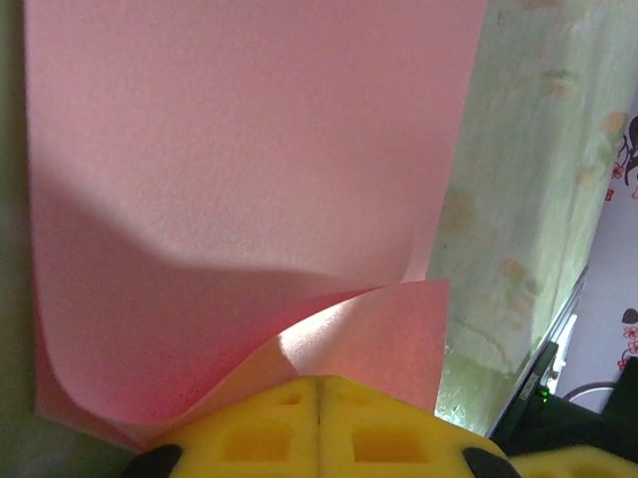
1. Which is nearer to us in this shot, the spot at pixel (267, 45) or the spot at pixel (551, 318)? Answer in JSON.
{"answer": "spot at pixel (267, 45)"}
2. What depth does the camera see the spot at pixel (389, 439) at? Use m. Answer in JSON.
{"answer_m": 0.072}
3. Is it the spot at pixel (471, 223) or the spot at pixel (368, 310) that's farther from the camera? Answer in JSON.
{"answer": "spot at pixel (471, 223)"}
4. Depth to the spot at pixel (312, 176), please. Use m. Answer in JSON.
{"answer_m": 0.079}
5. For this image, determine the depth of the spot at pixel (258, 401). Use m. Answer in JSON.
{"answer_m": 0.078}
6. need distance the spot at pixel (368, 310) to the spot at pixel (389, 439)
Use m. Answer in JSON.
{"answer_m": 0.036}
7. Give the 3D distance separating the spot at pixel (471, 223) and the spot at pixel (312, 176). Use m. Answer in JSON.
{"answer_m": 0.097}
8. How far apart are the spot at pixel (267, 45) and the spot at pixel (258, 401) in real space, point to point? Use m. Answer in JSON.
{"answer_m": 0.058}
